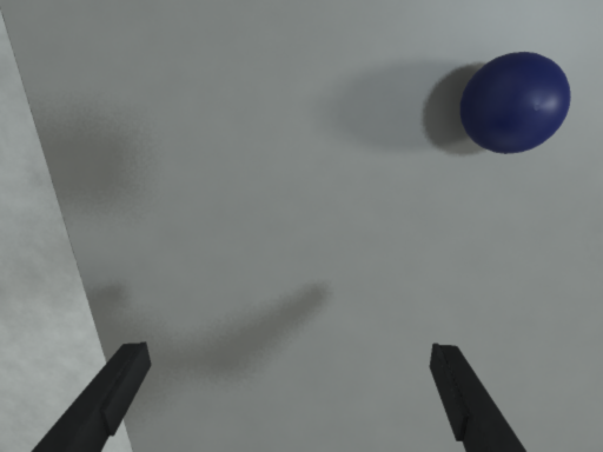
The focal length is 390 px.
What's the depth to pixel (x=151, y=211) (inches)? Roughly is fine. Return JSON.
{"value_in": 8}
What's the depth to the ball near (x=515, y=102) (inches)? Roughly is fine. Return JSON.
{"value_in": 6}
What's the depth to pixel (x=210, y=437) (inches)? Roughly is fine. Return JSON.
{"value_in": 10}
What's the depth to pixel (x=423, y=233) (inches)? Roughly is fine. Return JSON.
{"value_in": 8}
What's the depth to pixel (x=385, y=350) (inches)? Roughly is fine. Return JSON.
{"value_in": 9}
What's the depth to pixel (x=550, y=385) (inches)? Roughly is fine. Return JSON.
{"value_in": 9}
